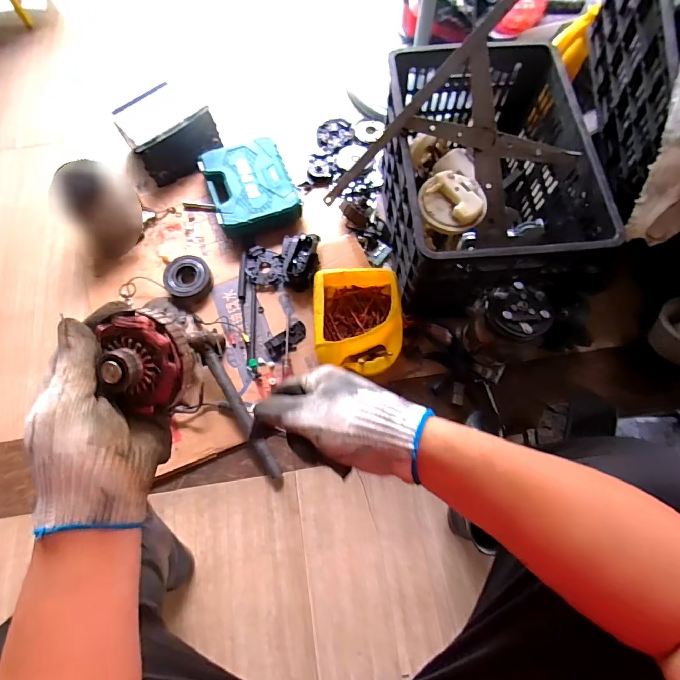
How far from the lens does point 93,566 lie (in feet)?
0.859

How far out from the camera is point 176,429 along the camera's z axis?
0.834 meters

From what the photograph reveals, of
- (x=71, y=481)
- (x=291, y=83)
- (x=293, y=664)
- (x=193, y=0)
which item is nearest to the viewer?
(x=71, y=481)

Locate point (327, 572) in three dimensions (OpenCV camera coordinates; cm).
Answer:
(-2.4, 44.0, 76.4)

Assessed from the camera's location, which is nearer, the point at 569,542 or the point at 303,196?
the point at 569,542

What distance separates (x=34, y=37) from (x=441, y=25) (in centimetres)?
136.7

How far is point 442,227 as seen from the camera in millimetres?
728

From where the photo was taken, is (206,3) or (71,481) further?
(206,3)

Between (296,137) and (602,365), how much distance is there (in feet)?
3.179

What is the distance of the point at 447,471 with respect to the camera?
28.5 cm

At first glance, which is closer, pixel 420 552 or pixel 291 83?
pixel 420 552

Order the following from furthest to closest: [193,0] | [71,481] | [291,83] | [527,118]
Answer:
[193,0]
[291,83]
[527,118]
[71,481]

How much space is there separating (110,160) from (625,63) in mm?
1185

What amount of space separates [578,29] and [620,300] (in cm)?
63.1

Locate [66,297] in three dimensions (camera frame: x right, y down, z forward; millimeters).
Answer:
(-650, -102, 962)

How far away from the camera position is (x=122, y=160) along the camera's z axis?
107.2 cm

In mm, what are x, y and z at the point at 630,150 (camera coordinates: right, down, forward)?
(541, -353, 753)

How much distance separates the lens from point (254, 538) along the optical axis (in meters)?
0.781

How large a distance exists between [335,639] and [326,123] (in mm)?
1220

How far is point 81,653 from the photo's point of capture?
0.817 feet

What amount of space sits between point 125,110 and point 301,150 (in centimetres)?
45.6

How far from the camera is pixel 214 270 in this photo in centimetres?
97.7

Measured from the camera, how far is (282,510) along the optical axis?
2.621 feet
